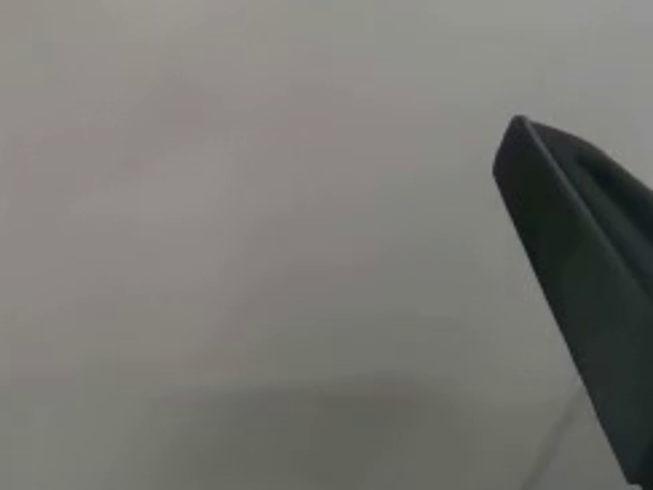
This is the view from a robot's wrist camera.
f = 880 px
Measured from the camera, point (x=349, y=36) is 36 centimeters away.
The distance between the lens and point (x=121, y=378) is 51 centimeters.
The camera sees point (x=215, y=451) at a depth of 60 centimeters.
The picture puts point (x=381, y=386) at a depth of 57 centimeters.
